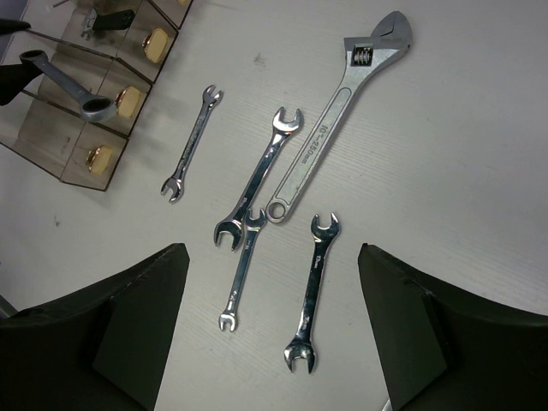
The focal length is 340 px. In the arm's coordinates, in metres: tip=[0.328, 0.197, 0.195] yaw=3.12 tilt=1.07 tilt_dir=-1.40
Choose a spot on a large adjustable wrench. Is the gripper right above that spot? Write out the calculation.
Large adjustable wrench: pixel (338, 120)
Where the gripper would land: (340, 260)
Offset right in the image ≈ 0.006 m
Offset up in the image ≈ 0.139 m
Image right, in the arm's axes = (cos(yaw), sin(yaw)) = (cos(3.12), sin(3.12)) = (-1.000, 0.022)
Image up, in the arm's axes = (-sin(yaw), cos(yaw)) = (-0.022, -1.000)
Move = offset right * image right + offset up * image up = 0.006 * (-1.000, 0.022) + 0.139 * (-0.022, -1.000) = (-0.009, -0.139) m
New position = tip + move = (0.328, 0.197) + (-0.009, -0.139) = (0.319, 0.058) m
Length of the move = sqrt((-0.009)^2 + (-0.139)^2) = 0.139 m
Lined up (within 0.02 m)? 0.139 >= 0.02, so no
